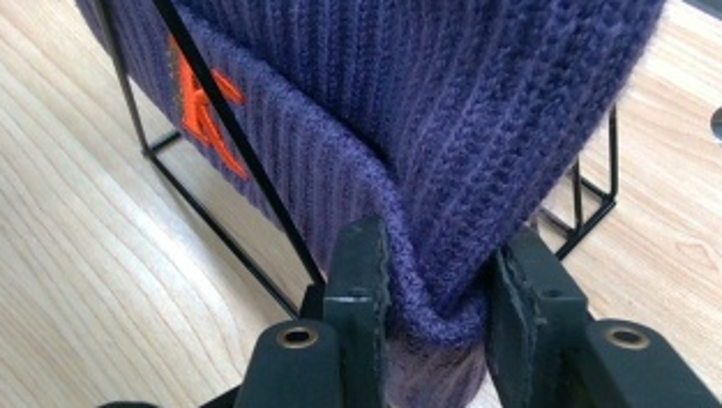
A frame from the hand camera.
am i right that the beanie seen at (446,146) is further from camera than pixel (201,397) No.
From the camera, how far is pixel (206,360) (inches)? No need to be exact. ~8 in.
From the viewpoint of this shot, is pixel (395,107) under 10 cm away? Yes.
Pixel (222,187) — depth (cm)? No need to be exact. ~26 cm.
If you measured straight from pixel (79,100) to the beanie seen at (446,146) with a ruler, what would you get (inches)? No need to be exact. ~11 in.
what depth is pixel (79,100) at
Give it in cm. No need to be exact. ~30 cm.
